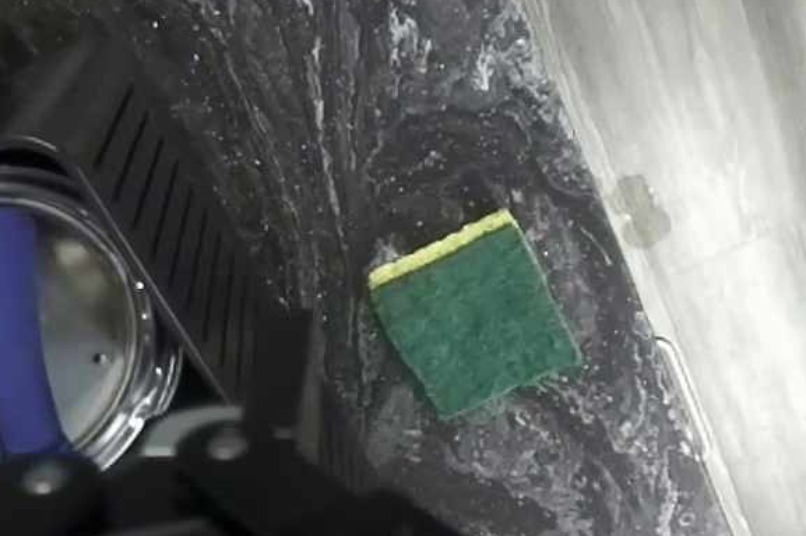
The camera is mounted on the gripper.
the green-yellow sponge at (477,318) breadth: 74 mm.
